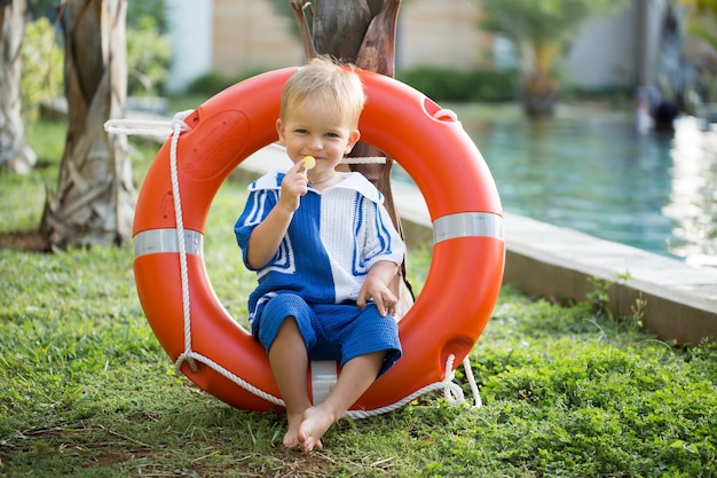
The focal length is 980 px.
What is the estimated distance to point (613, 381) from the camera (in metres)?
2.33

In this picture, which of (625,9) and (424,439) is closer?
(424,439)

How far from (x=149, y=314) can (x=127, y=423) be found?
25cm

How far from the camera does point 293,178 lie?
2078mm

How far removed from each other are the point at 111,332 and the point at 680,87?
1116cm

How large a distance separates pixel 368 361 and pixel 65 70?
93.0 inches

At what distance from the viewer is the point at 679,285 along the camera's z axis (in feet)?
9.75

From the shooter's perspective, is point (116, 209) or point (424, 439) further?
point (116, 209)

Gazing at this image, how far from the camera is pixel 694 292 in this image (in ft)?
9.45

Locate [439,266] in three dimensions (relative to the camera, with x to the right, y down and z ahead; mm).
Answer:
(187, 64, 2264)

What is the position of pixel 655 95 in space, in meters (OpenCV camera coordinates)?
(3.87, -1.86, 12.72)

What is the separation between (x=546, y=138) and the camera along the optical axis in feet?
34.9

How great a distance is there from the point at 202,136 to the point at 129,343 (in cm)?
68

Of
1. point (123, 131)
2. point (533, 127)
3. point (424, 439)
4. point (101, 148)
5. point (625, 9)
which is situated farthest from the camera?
point (625, 9)

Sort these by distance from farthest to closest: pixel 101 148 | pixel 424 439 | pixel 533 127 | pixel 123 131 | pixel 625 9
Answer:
pixel 625 9
pixel 533 127
pixel 101 148
pixel 123 131
pixel 424 439

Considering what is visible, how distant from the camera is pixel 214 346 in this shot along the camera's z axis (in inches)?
86.7

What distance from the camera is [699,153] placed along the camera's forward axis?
8891 mm

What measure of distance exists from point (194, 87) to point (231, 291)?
41.8ft

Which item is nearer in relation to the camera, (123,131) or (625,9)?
(123,131)

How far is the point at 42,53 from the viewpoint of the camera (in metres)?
7.29

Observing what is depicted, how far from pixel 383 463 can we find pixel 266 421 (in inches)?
13.2

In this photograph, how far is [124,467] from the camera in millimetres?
1922

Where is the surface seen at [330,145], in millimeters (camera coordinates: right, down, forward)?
(-62, -209, 2176)
